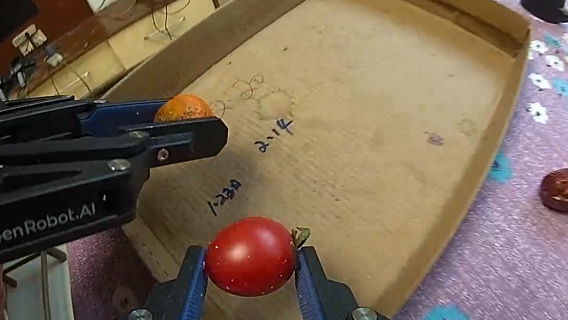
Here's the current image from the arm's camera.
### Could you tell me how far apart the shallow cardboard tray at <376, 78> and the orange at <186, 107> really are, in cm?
13.4 centimetres

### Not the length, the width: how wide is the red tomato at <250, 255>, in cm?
3.1 centimetres

